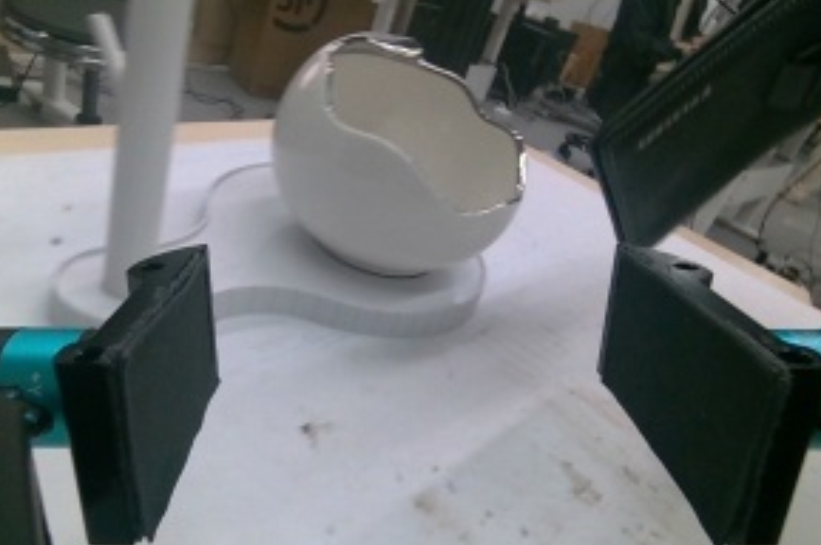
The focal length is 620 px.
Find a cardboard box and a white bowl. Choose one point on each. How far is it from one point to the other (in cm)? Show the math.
Cardboard box: pixel (308, 4), depth: about 247.5 cm
White bowl: pixel (399, 166), depth: about 26.6 cm
Difference in the image plane: about 108.6 cm
Depth difference = 247.5 - 26.6 = 220.9 cm
Straight-line distance = sqrt(difference in the image plane^2 + depth difference^2) = sqrt(108.6^2 + 220.9^2) = 246.2 cm
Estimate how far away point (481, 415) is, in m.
0.275
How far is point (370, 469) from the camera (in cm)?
22.9
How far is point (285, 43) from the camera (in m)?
2.537
